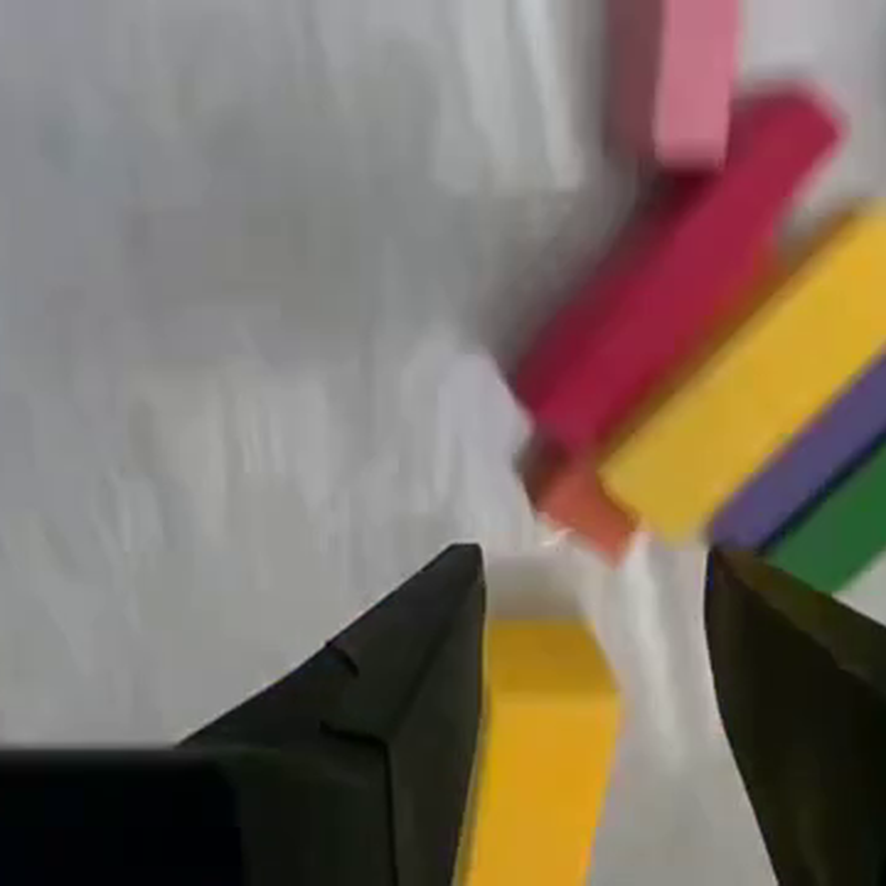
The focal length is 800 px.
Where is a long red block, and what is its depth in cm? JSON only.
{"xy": [668, 291], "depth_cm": 14.5}
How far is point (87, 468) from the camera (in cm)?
16.0
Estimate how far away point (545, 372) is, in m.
0.157
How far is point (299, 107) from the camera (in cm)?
14.3
